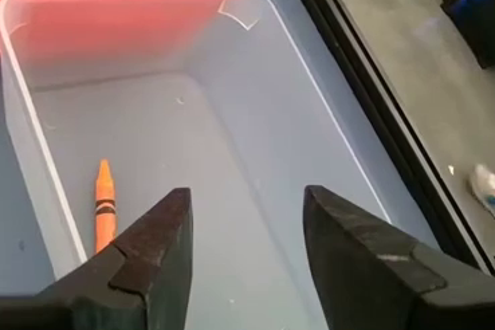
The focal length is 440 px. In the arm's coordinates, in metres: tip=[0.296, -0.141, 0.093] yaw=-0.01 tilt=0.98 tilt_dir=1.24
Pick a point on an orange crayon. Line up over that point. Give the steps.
Orange crayon: pixel (103, 188)
Spot straight below the gripper: (130, 293)
Offset right in the picture ≈ -0.019 m
Offset up in the picture ≈ 0.041 m
Picture right, in the arm's axes = (cos(yaw), sin(yaw)) = (cos(-0.01), sin(-0.01)) = (1.000, -0.010)
Picture up, in the arm's axes = (-sin(yaw), cos(yaw)) = (0.010, 1.000)
Move = offset right × picture right + offset up × picture up = -0.019 × (1.000, -0.010) + 0.041 × (0.010, 1.000) = (-0.019, 0.041) m
Goal = tip + move = (0.296, -0.141) + (-0.019, 0.041) = (0.277, -0.100) m
Distance to move = √((-0.019)² + 0.041²) = 0.045 m
Lined up before moving (within 0.02 m)? 0.045 ≥ 0.02, so no
